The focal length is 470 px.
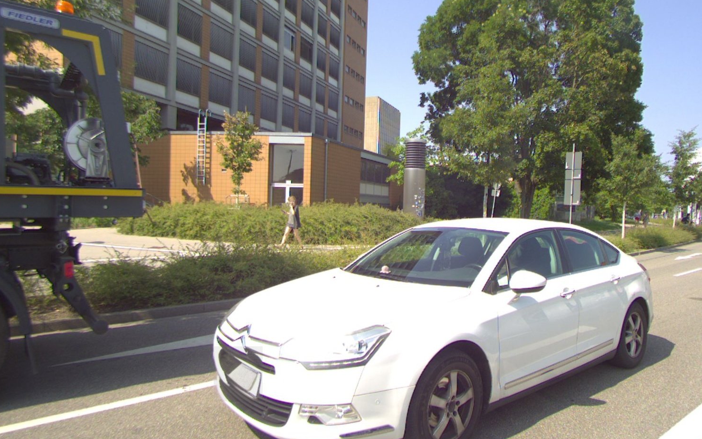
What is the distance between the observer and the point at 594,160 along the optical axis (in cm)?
3295

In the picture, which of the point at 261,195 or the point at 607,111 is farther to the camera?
the point at 607,111

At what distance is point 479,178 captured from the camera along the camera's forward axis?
12.9 metres

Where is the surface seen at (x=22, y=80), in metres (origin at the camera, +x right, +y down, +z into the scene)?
(-3.76, -1.54, 5.54)

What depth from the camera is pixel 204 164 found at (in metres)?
26.9

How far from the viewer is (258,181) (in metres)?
26.1

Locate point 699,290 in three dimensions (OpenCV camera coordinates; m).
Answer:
(7.20, 1.40, 9.46)

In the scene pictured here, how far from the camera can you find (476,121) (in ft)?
44.7

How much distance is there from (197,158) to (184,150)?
1043 millimetres

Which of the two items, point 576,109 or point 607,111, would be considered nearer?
point 607,111

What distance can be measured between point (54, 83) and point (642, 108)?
34.4m

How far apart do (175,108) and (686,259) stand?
3025cm

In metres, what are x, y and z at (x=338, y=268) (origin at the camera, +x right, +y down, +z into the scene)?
(-0.11, 0.41, 4.12)

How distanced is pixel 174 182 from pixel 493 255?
26775 mm

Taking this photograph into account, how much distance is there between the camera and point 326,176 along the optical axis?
87.2 feet

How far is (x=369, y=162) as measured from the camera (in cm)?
3260

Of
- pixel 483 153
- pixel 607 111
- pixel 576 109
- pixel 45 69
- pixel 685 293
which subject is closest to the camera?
pixel 45 69

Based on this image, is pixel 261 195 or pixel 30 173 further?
pixel 261 195

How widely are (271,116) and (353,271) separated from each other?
4115cm

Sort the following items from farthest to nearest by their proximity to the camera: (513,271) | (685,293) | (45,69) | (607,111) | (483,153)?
(607,111) → (483,153) → (685,293) → (45,69) → (513,271)

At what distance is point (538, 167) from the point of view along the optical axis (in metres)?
31.5

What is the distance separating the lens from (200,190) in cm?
2717

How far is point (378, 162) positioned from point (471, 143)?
69.7ft
